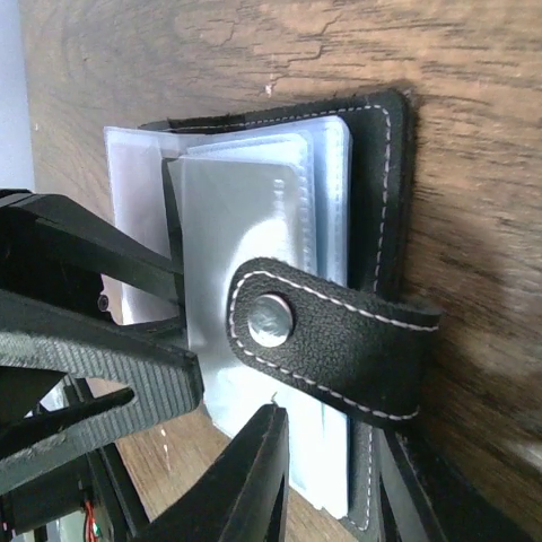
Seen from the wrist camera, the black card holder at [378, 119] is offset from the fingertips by 0.009 m to the right.
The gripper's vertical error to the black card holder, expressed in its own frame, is 0.062 m up.
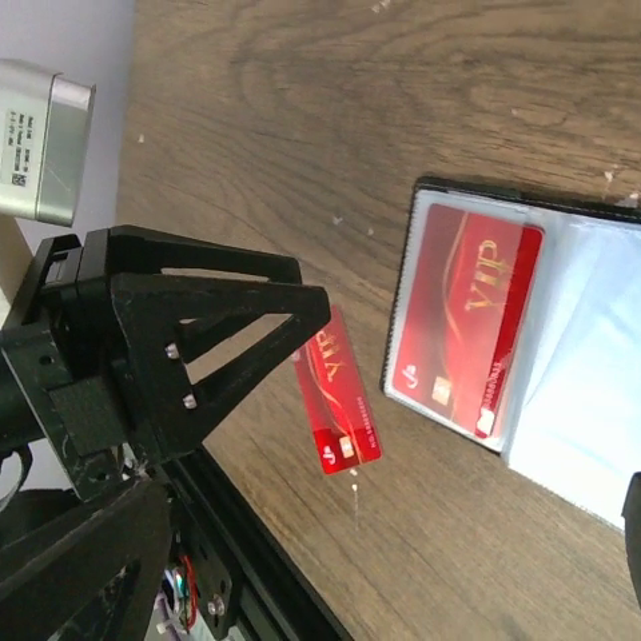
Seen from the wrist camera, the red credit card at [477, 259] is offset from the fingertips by 0.032 m to the right.
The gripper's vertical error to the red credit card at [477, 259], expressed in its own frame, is 0.006 m up.
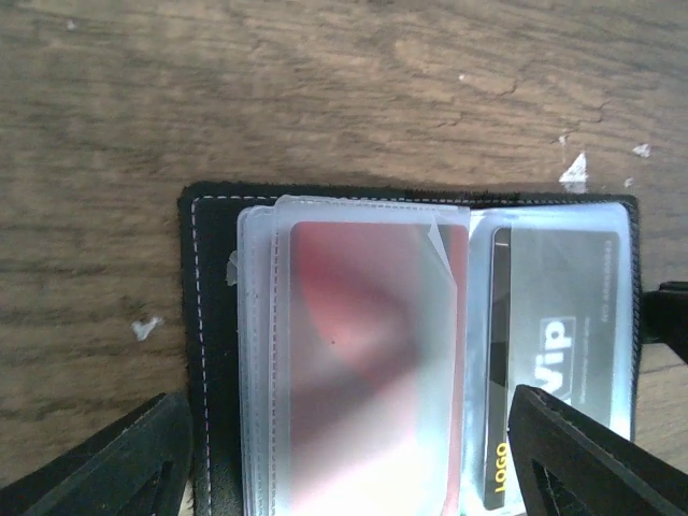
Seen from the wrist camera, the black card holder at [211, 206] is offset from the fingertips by 0.032 m to the left.
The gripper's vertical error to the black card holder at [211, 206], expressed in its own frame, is 0.042 m up.
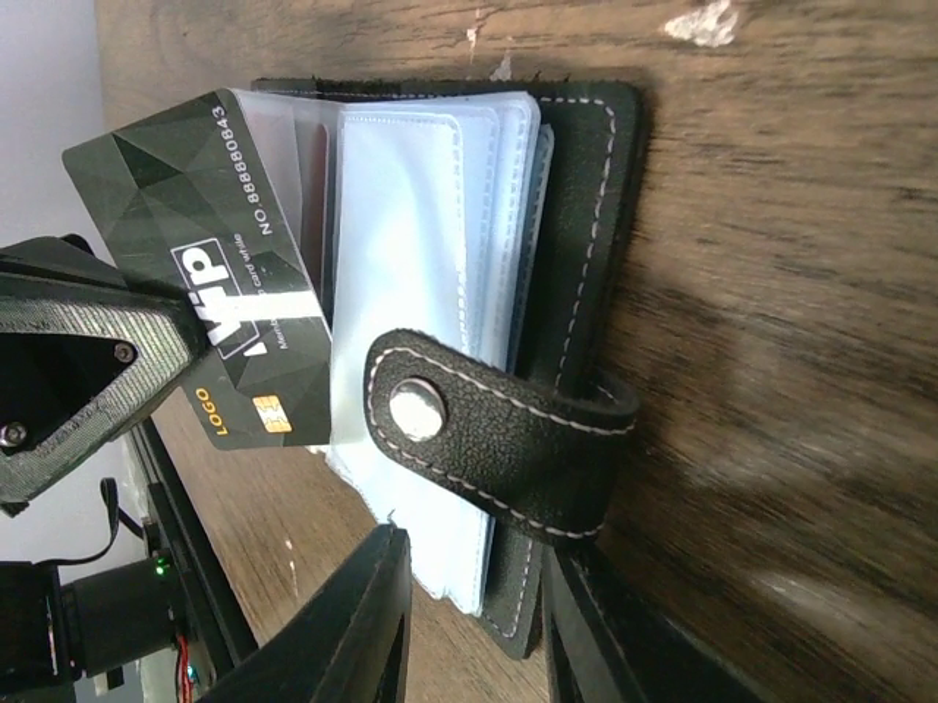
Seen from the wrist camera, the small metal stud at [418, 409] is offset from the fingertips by 0.008 m to the left.
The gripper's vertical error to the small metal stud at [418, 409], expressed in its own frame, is 0.029 m up.
